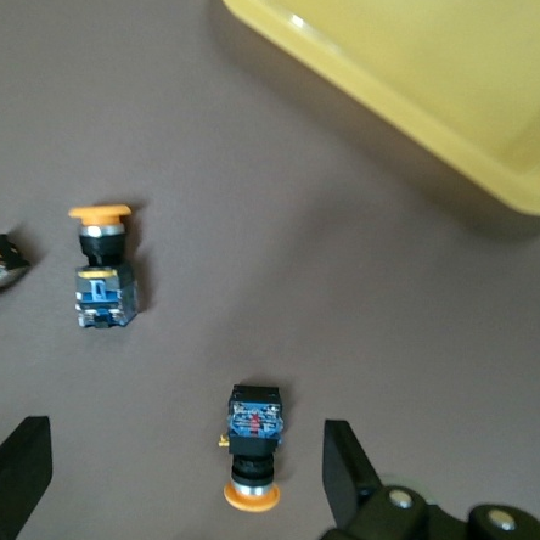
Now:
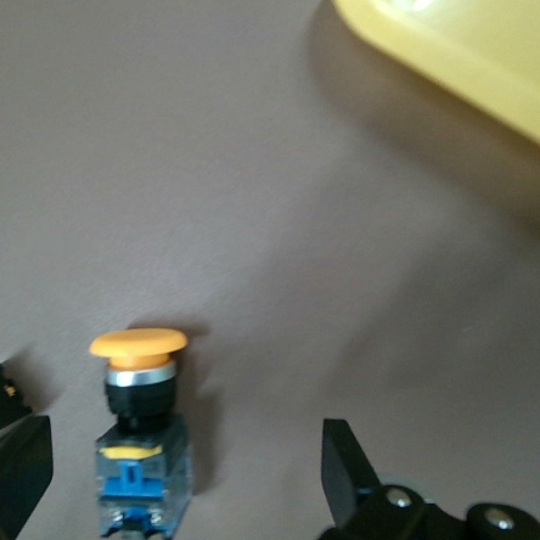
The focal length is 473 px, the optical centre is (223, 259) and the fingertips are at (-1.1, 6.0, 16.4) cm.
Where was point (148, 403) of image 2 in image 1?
[107, 246]
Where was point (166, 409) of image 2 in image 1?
[119, 252]
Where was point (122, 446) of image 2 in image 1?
[91, 270]
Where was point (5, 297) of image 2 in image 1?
[4, 188]
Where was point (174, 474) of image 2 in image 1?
[125, 291]
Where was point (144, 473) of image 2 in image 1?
[106, 288]
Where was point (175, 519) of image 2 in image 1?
[127, 318]
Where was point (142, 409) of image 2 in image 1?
[104, 250]
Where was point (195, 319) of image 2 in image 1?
[137, 199]
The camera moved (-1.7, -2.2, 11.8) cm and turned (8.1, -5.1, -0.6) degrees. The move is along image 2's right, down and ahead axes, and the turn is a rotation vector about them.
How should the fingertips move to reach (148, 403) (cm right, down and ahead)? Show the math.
In image 1: (107, 246)
Lens distortion: small
Without the rotation = (107, 246) rotated by (-8.1, 5.1, 0.6) degrees = (150, 312)
Parallax in y = 312 − 403 = -91 px
Pixels from centre = 312 − 259 = 53 px
Depth = (focal length × move down − pixels from centre × move ahead) / parallax = (473 × (-2.2) − 53 × 11.8) / (-91) = (-1040.6 − 625.4) / (-91) = -1666 / (-91) = 18.3 cm
Right of the camera = (x − centre x) × depth / focal length = (148 − 223) × 18.3 / 473 = -2.9 cm
Down from the camera = (y − centre y) × depth / focal length = (403 − 259) × 18.3 / 473 = 5.6 cm
Offset = (right, down, depth) − fingertips = (-2.9, 5.6, 18.3) − (-1.1, 6.0, 16.4) = (-1.8, -0.4, 1.9) cm
Between the fingers? no
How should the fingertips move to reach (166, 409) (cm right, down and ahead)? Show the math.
In image 1: (119, 252)
Lens distortion: small
Without the rotation = (119, 252) rotated by (-8.1, 5.1, 0.6) degrees = (162, 318)
Parallax in y = 318 − 409 = -91 px
Pixels from centre = 318 − 259 = 59 px
Depth = (focal length × move down − pixels from centre × move ahead) / parallax = (473 × (-2.2) − 59 × 11.8) / (-91) = (-1040.6 − 696.2) / (-91) = -1736.8 / (-91) = 19.1 cm
Right of the camera = (x − centre x) × depth / focal length = (166 − 223) × 19.1 / 473 = -2.3 cm
Down from the camera = (y − centre y) × depth / focal length = (409 − 259) × 19.1 / 473 = 6.1 cm
Offset = (right, down, depth) − fingertips = (-2.3, 6.1, 19.1) − (-1.1, 6.0, 16.4) = (-1.2, 0.1, 2.7) cm
Between the fingers? no
